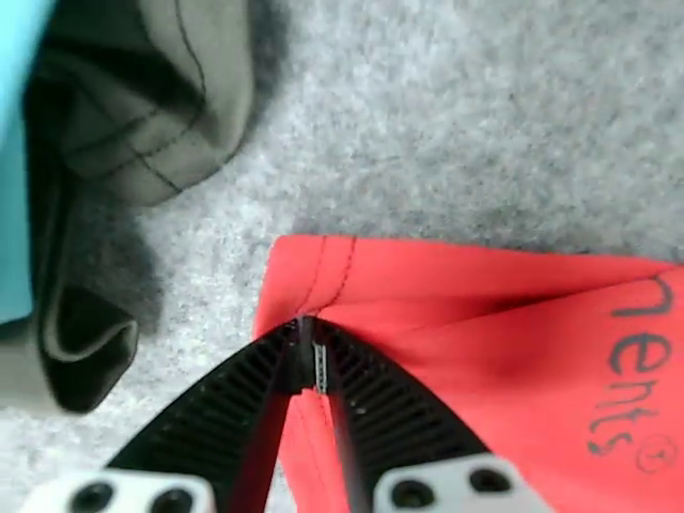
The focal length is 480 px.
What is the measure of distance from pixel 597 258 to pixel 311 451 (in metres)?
0.090

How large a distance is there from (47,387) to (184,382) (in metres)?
0.038

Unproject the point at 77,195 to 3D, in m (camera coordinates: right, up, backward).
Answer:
(-0.058, 0.013, -0.112)

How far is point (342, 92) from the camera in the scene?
0.103 metres

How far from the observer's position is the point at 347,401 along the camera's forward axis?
0.308 ft

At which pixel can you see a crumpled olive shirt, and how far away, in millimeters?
(160, 96), 102 millimeters

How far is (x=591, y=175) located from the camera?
0.348ft

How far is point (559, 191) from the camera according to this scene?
107 mm

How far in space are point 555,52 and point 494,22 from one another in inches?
0.55

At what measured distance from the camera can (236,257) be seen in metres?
0.120

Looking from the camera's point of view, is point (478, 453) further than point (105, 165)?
No

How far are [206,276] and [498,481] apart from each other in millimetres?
79

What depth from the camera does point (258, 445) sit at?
0.295 ft

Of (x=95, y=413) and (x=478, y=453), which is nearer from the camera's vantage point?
(x=478, y=453)

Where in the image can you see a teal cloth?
[16, 160]

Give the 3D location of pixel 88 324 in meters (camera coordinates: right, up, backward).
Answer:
(-0.055, -0.017, -0.112)

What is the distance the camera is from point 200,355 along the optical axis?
5.17 inches

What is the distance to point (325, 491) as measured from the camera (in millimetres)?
144
